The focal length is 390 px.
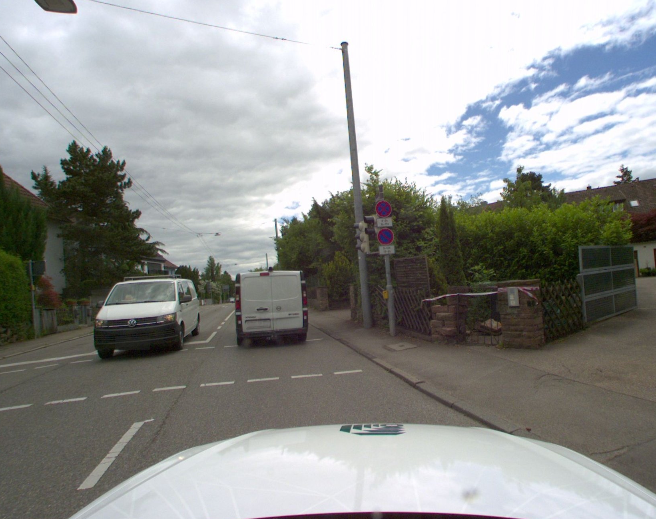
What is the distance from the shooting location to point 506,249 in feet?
34.4

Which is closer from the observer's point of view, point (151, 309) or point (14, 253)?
point (151, 309)

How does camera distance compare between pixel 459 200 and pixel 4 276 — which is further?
pixel 459 200

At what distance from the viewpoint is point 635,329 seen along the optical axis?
703 centimetres

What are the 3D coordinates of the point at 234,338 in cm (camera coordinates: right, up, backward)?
(-269, -233, -1172)

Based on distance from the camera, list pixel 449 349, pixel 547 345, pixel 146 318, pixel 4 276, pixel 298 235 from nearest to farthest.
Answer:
pixel 547 345, pixel 449 349, pixel 146 318, pixel 4 276, pixel 298 235

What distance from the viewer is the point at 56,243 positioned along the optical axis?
1233 inches

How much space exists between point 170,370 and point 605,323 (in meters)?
9.20

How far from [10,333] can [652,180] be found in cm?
5912

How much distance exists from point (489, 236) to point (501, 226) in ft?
1.89

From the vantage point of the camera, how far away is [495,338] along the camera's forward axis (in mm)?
7496

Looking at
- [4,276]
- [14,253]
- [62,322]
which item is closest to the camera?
[4,276]

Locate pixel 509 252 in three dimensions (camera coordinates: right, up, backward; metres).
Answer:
(5.21, 0.20, -10.53)

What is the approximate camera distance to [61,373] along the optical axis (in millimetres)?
8388

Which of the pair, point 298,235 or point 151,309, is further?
point 298,235

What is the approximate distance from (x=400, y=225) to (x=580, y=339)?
662 cm

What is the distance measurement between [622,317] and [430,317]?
15.3 ft

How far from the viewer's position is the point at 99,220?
29351mm

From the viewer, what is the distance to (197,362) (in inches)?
322

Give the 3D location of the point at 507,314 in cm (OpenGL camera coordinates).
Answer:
(332, -99, -678)

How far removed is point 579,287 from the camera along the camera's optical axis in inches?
363

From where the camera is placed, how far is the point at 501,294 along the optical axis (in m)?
6.78

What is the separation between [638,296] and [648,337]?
684 centimetres
